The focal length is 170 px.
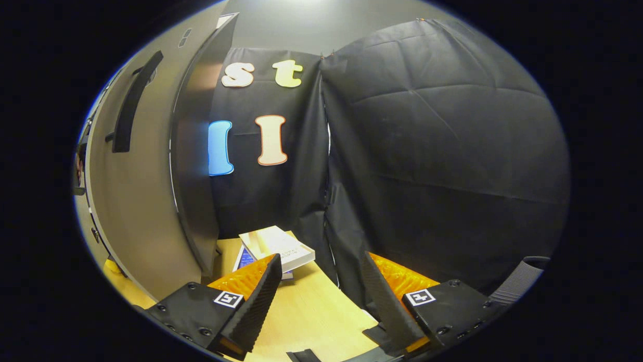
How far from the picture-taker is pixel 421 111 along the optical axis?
1.411 ft

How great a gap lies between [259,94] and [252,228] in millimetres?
821

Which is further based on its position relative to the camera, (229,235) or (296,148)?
(296,148)

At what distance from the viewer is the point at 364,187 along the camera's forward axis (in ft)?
2.354

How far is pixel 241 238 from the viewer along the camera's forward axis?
525mm

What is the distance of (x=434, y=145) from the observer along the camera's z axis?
41.9 cm

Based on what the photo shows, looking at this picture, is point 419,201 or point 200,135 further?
point 419,201

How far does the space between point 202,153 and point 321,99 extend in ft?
2.488

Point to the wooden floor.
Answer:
(310, 318)

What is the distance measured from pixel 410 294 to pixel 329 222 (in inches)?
33.84

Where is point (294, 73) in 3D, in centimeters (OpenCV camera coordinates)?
(-16.8, -76.8, 82.8)

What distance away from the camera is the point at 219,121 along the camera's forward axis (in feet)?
2.033

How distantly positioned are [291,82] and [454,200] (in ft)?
3.417

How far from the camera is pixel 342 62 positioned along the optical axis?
0.699 metres

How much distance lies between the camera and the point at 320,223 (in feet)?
3.013

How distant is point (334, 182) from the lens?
905mm

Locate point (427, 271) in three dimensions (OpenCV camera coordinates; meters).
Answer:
(0.398, 0.378, 0.432)

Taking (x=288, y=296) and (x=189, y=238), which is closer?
(x=189, y=238)
